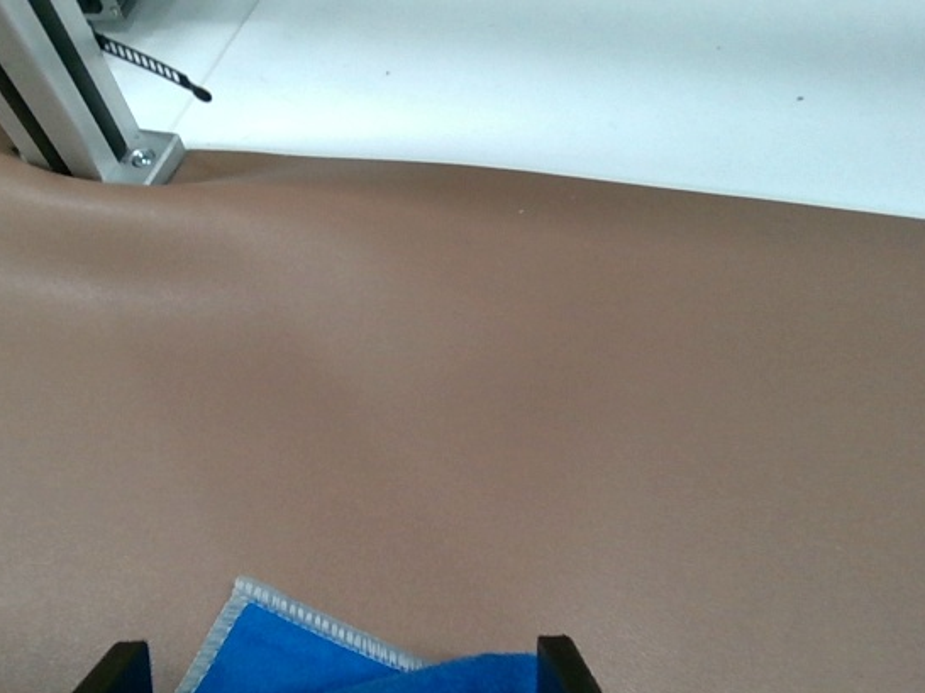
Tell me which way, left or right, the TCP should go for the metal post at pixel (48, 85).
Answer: left
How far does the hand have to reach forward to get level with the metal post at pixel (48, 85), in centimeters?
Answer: 11.3
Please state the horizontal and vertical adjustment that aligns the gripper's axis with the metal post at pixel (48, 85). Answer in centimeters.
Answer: left 12.3 / up 17.5
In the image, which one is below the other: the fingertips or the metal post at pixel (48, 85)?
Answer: the fingertips
